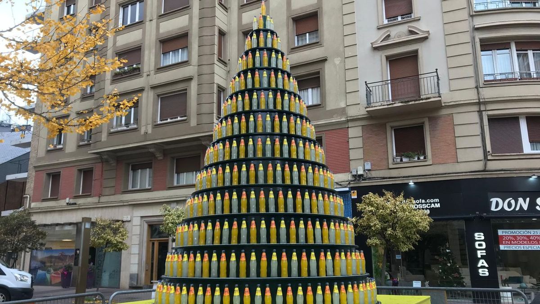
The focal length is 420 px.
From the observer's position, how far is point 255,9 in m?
21.1

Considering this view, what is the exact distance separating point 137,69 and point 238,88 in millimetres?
16052

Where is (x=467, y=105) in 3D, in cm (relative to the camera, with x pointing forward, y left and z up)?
(1580, -744, 177)

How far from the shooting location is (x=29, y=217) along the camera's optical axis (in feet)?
73.7

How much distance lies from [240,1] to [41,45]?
44.3 ft

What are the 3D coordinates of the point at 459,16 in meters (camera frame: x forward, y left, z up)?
(16.58, -7.49, 5.35)

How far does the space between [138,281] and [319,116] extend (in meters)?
11.7

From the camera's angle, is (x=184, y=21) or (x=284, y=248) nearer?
(x=284, y=248)

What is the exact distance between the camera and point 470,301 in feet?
32.4

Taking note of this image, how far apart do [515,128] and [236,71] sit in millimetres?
12324

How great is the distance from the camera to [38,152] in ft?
84.4

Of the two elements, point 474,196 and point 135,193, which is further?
point 135,193

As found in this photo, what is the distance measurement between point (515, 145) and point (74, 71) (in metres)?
14.9

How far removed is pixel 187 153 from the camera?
67.8 feet

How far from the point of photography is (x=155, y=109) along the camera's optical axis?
69.7ft

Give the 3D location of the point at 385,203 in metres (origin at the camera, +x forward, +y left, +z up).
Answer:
(14.17, -3.91, -1.75)

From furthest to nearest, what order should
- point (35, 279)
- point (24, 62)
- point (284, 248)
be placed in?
point (35, 279), point (24, 62), point (284, 248)

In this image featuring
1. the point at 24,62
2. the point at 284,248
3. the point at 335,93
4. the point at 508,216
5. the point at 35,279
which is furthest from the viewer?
the point at 35,279

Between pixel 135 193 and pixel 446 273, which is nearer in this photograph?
pixel 446 273

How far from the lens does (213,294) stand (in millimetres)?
5953

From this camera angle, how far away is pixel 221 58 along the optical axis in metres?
21.2

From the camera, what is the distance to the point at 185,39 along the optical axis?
21391 mm

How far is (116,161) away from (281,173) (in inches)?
699
